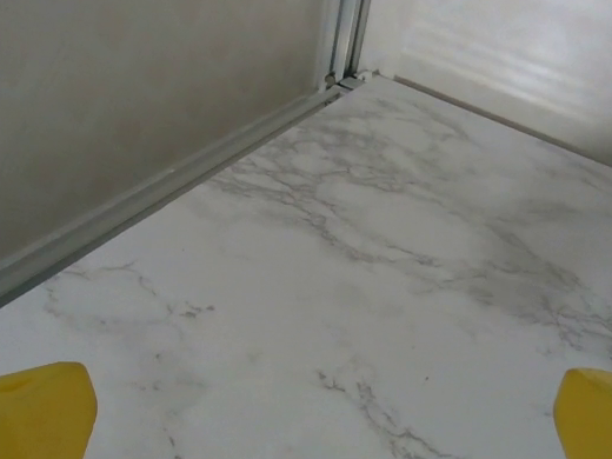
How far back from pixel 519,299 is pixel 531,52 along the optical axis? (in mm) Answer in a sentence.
From the viewpoint, pixel 531,52 is farther than pixel 519,299 by approximately 160 mm.
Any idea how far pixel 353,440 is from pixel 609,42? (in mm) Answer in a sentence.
The real-world distance between pixel 353,440 and pixel 609,42 is approximately 395 mm.
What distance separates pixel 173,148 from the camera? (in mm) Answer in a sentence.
Measured from the camera, pixel 173,148 is 388 mm away.
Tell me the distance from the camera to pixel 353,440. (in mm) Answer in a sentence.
The camera's distance to pixel 353,440 comes out to 192 mm.
